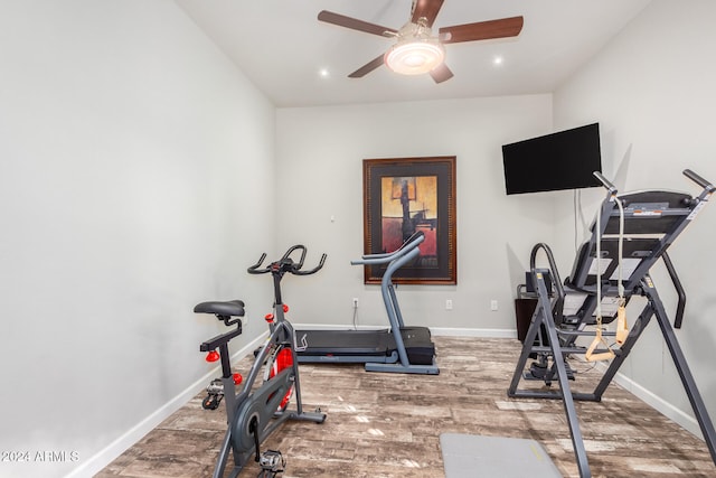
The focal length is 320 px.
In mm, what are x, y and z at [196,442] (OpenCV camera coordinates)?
(-991, 1248, 1989)

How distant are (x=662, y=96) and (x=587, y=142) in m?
0.59

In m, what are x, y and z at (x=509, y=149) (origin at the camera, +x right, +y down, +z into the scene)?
(1.73, -1.02, 3.71)

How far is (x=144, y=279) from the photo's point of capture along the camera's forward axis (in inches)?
82.2

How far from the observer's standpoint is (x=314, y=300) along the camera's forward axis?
4.34 meters

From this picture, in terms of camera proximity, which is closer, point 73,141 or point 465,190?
point 73,141

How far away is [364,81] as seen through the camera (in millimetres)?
3600

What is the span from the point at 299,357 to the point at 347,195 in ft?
6.88

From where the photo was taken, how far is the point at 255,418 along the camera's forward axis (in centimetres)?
164

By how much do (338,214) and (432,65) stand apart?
243 centimetres

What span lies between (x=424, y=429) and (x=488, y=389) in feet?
2.80

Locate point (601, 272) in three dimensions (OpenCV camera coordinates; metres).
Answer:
(1.41, 0.19, 1.88)

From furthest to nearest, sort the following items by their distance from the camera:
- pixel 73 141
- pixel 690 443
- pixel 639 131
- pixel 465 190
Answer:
1. pixel 465 190
2. pixel 639 131
3. pixel 690 443
4. pixel 73 141

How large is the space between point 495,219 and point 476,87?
159cm

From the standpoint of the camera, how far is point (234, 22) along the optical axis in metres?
2.61

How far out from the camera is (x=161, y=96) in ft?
7.44

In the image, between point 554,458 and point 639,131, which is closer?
point 554,458

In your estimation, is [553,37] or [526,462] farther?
[553,37]

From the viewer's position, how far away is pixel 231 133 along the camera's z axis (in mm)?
3211

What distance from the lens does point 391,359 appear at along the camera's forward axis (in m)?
3.14

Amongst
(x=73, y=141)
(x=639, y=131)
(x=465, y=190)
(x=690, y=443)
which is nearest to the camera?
(x=73, y=141)

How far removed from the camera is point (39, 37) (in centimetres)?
149

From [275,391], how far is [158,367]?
36.0 inches
